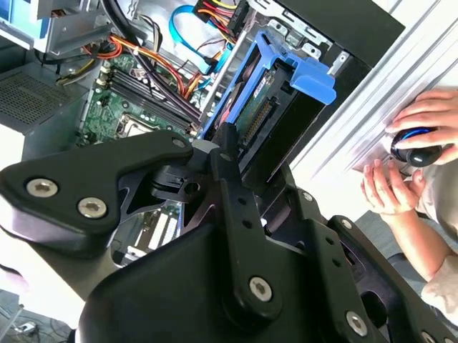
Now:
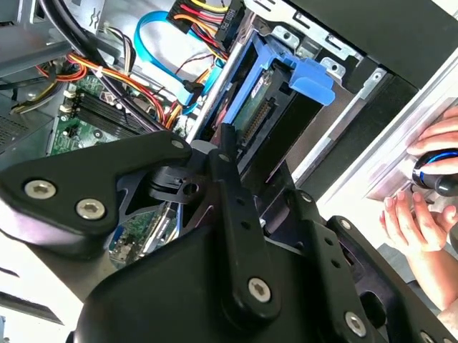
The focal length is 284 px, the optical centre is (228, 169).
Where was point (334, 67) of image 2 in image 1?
[313, 50]
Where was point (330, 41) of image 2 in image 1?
[308, 31]
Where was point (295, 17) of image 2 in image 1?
[283, 13]
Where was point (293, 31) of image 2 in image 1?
[282, 23]
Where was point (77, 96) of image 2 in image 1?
[111, 72]
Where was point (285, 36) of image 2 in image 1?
[277, 27]
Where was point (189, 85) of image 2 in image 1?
[208, 60]
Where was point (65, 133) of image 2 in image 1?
[99, 103]
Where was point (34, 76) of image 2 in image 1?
[77, 54]
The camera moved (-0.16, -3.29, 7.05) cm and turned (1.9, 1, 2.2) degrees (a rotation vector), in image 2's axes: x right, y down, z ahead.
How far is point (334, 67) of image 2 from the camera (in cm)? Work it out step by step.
Same point in image 1: (313, 50)
Lens distortion: small
Corrected for the turn = (313, 50) rotated by (-1.9, -1, -2.2) degrees = (302, 58)
Disparity in x = 302 - 334 = -32 px
Pixels from centre = 302 - 228 = 74 px
Depth = (focal length · move right - pixels from centre · move ahead) / disparity = (284 · (-0.16) - 74 · 7.05) / (-32) = (-45.44 - 521.7) / (-32) = -567.14 / (-32) = 17.7 cm
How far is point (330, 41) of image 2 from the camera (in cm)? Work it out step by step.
Same point in image 1: (308, 31)
Lens distortion: small
Corrected for the turn = (308, 31) rotated by (-1.9, -1, -2.2) degrees = (296, 40)
Disparity in x = 296 - 330 = -34 px
Pixels from centre = 296 - 228 = 68 px
Depth = (focal length · move right - pixels from centre · move ahead) / disparity = (284 · (-0.16) - 68 · 7.05) / (-34) = (-45.44 - 479.4) / (-34) = -524.84 / (-34) = 15.4 cm
